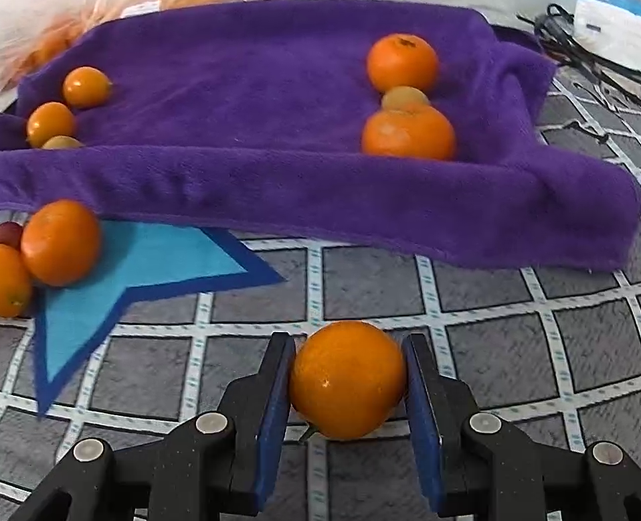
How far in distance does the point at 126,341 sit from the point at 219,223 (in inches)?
2.48

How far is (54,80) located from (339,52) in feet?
0.727

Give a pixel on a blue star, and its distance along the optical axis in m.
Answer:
[126, 280], 0.163 m

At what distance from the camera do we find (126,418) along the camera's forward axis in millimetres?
122

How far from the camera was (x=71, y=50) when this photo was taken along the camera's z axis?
0.870 ft

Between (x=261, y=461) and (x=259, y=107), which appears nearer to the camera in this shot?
(x=261, y=461)

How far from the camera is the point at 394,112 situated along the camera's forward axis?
0.167 metres

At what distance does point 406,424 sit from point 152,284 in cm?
11.1

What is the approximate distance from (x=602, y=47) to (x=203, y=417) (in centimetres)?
41.9

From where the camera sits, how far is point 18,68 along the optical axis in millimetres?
307

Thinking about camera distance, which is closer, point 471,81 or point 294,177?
point 294,177

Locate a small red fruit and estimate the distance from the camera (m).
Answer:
(6, 234), 0.161 m

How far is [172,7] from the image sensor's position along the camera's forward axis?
1.011 ft

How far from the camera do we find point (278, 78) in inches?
9.77

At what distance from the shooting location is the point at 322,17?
27.6cm

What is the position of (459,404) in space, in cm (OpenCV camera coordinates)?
(3.0, 3.2, 8.4)

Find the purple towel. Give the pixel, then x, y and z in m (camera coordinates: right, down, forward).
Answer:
[273,187], at (-0.018, -0.027, 0.153)

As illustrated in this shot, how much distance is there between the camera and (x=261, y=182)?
0.500ft

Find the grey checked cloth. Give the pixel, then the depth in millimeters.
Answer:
[541, 321], 134 millimeters

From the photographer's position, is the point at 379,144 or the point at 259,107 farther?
the point at 259,107

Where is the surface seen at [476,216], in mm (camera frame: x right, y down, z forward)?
(57, -16, 142)
